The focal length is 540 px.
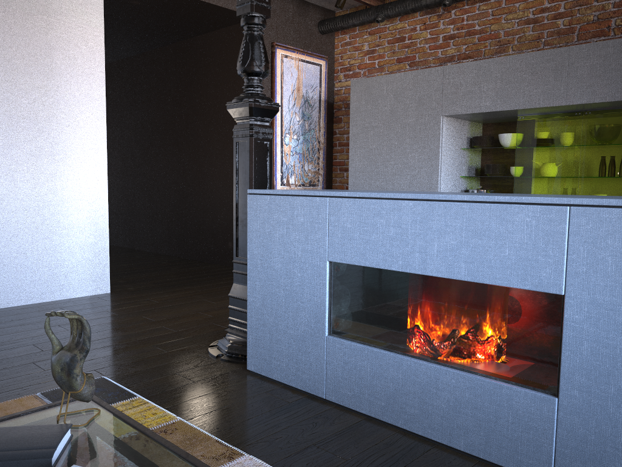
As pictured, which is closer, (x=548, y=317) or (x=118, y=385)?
(x=548, y=317)

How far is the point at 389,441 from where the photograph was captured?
183 cm

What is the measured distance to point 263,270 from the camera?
2.36m

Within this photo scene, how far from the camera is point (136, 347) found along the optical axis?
2.84 m

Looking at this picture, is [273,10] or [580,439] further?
[273,10]

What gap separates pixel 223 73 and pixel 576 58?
3.29 meters

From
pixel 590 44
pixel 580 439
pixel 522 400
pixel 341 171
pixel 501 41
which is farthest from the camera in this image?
pixel 341 171

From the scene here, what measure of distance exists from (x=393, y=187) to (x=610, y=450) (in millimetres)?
3333

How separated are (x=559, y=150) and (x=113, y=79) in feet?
18.2

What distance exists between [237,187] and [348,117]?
131 inches

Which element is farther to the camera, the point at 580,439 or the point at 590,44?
the point at 590,44

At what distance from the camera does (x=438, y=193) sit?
6.74 ft

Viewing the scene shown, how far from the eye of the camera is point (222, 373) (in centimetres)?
247

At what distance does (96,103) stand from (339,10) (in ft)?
9.78

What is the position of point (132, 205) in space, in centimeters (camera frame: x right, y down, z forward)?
(-230, -41, 691)

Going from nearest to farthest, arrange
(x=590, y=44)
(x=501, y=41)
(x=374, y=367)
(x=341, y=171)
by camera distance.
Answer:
(x=374, y=367) → (x=590, y=44) → (x=501, y=41) → (x=341, y=171)

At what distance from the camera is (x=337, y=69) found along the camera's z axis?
587cm

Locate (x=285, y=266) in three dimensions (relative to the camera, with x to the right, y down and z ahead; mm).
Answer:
(-106, 122, 2262)

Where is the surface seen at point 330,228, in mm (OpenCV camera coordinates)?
(76, -33, 2074)

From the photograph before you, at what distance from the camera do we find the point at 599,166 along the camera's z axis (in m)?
3.81

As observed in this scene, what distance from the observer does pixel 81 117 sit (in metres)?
3.95

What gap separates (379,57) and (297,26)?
888 mm

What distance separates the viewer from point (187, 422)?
6.36ft
